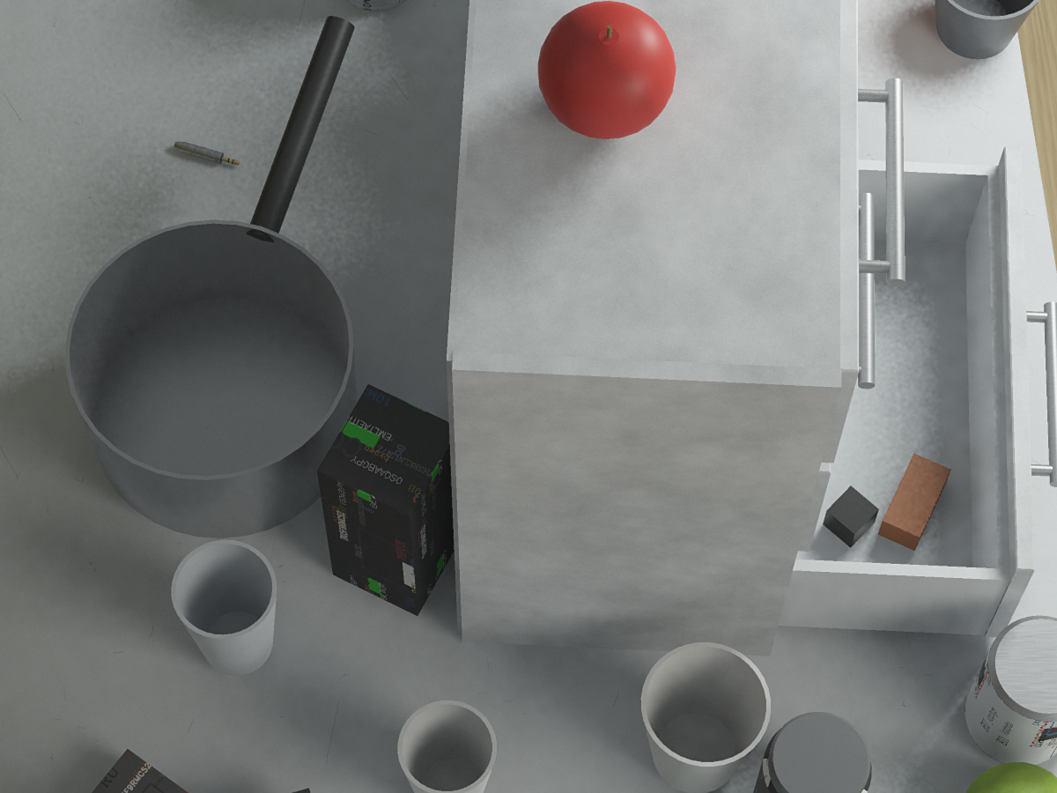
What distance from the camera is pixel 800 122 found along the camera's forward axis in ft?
5.32

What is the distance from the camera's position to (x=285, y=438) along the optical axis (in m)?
2.03

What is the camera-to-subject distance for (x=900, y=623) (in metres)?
1.95

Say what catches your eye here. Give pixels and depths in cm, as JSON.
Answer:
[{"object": "cup", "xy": [447, 748], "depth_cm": 191.2}, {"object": "block", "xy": [914, 501], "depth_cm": 197.0}]

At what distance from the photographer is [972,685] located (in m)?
1.93

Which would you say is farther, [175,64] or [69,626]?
[175,64]

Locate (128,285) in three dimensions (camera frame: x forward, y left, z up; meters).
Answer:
(2.001, 0.287, 0.079)

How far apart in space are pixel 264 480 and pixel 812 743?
1.372ft

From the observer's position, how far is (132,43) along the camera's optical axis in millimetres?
2168

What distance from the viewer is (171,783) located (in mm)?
1896

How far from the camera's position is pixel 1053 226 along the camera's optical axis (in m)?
2.86

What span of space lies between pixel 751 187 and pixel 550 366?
163mm

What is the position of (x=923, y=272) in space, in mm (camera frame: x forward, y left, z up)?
(2075, -294, 92)

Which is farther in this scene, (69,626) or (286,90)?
(286,90)

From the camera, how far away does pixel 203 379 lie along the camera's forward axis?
2045mm

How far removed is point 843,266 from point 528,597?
39.5cm

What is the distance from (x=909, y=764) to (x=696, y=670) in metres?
0.17

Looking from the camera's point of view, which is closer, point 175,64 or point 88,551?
point 88,551
